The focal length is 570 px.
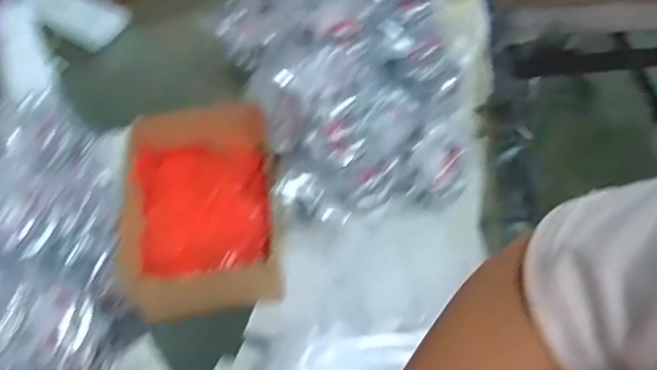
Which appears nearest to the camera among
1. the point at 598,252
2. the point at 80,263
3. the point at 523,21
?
the point at 598,252

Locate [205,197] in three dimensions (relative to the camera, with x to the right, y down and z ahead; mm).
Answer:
(-135, 13, 630)

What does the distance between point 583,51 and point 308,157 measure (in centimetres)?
107.3

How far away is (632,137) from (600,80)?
198 millimetres

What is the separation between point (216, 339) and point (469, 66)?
17.23 inches

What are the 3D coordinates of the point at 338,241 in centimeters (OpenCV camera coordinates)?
(1.1, 6.1, 62.6)

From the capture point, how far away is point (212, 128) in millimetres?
678

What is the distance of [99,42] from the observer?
0.838 meters

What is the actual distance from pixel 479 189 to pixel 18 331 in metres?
0.468

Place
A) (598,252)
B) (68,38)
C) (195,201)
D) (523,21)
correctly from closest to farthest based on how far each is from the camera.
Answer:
(598,252), (195,201), (68,38), (523,21)

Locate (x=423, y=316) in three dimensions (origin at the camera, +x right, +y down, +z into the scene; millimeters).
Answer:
(96, 134, 582)

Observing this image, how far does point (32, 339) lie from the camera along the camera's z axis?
1.643 feet

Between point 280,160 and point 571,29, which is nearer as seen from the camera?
point 280,160

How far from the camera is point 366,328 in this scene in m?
0.582

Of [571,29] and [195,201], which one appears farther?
[571,29]

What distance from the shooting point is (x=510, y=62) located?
1.442m

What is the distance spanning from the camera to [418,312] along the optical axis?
585mm

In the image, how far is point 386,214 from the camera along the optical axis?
2.086 ft

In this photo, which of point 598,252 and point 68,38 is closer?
point 598,252

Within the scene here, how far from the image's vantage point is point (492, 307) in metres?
0.342

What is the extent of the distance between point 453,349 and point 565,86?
133.6 centimetres

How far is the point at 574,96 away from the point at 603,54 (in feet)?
0.464

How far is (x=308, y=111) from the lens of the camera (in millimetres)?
596
